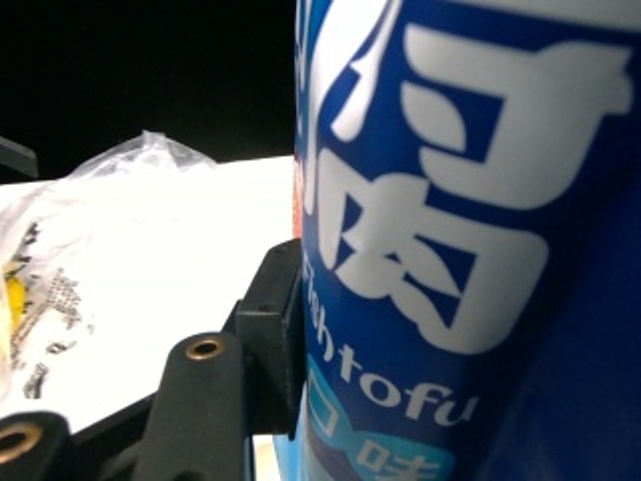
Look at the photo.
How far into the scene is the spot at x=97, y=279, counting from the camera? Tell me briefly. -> The spot at x=97, y=279 has a depth from the camera of 16.7 inches.
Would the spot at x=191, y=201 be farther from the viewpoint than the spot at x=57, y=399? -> Yes.
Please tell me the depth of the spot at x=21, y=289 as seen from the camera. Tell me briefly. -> Relative to the camera, the spot at x=21, y=289 sits at a depth of 16.1 inches.
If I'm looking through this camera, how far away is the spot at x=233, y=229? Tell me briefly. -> The spot at x=233, y=229 lies at roughly 19.6 inches from the camera.
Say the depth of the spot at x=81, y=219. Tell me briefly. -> The depth of the spot at x=81, y=219 is 17.1 inches.
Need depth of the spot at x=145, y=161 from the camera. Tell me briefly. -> The camera is separated from the spot at x=145, y=161 by 17.5 inches.
